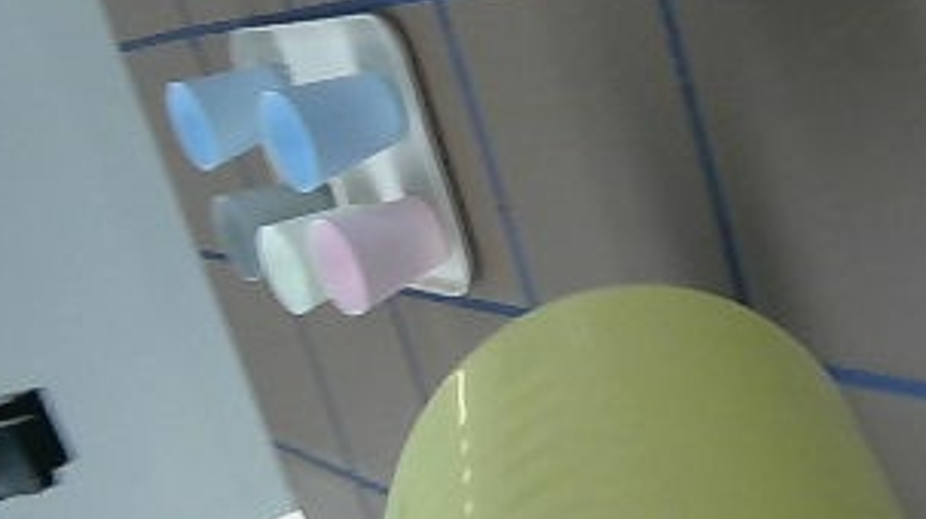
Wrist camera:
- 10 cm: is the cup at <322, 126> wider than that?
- no
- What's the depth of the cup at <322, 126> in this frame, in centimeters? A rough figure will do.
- about 100 cm
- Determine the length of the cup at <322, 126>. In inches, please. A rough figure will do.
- about 4 in
